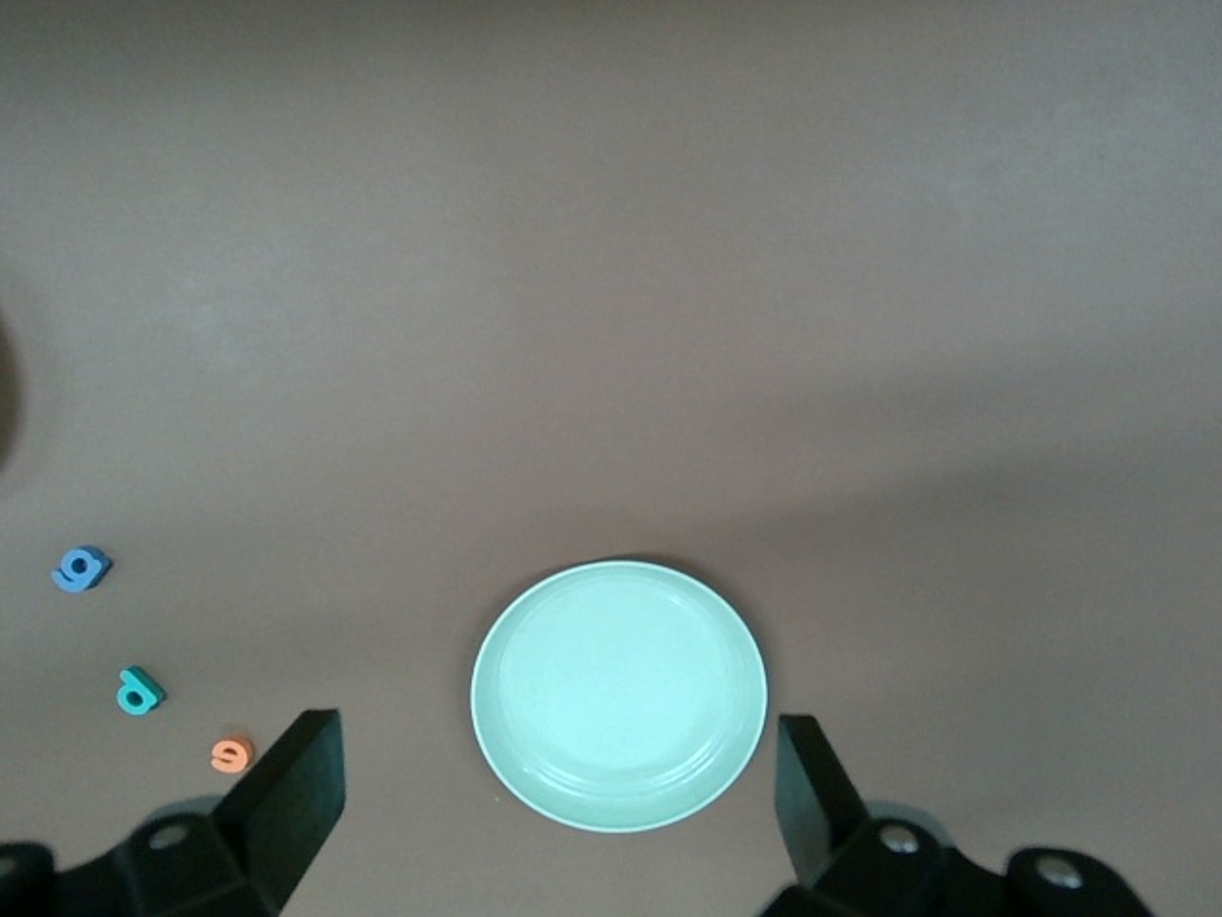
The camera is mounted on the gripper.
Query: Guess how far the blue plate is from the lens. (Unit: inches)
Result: Roughly 20.3 inches from the viewpoint.
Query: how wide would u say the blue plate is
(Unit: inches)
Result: 7.8 inches or so.
